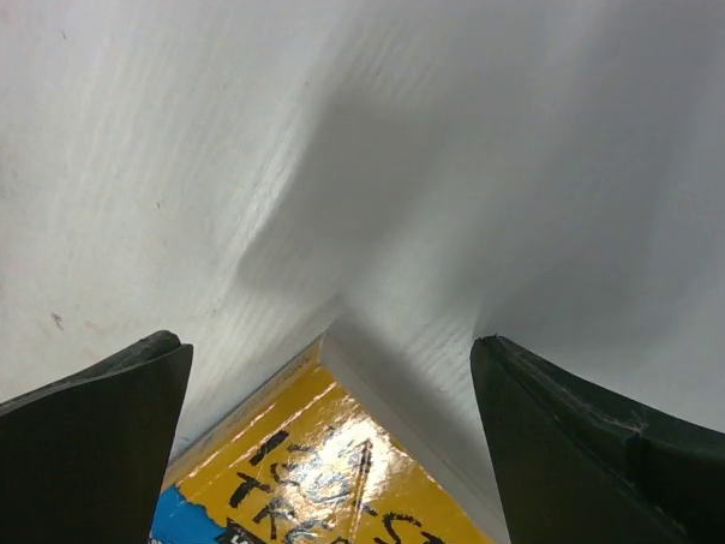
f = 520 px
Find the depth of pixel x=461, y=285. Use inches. Pixel x=461, y=285 sits about 6.0 in away.
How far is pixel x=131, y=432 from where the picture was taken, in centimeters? Its depth is about 10.6 cm.
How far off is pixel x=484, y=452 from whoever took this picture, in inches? 6.7 in.
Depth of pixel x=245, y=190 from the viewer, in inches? Its depth is about 6.1 in.
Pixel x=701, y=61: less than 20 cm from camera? Yes.
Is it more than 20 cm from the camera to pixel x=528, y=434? No.
